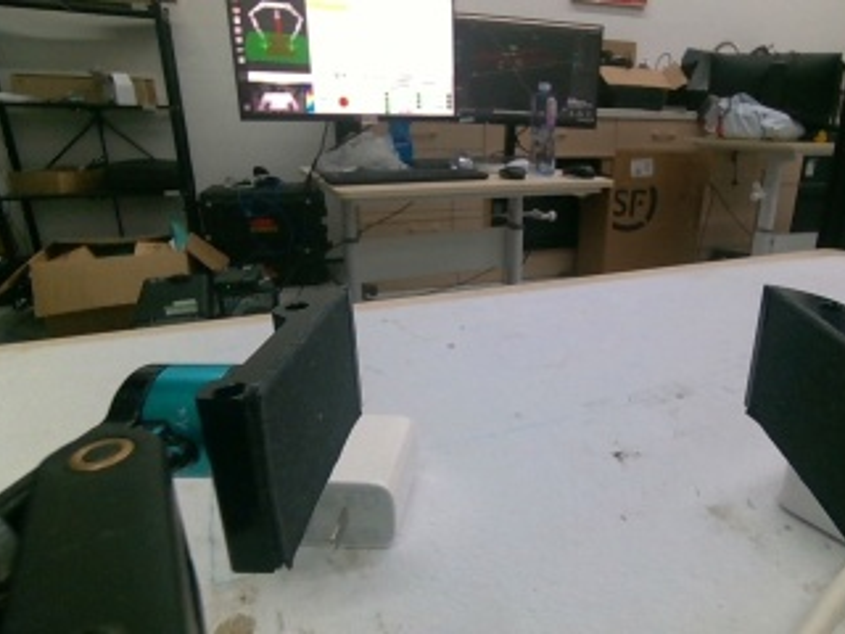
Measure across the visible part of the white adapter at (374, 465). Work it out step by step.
Real size: about 5.3 cm
Endpoints: (346, 546), (392, 416)
Apparent size = sqrt((392 - 346)^2 + (546 - 416)^2) = 138 px
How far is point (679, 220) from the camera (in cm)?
278.8
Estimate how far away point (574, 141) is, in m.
2.739
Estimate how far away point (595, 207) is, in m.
2.724
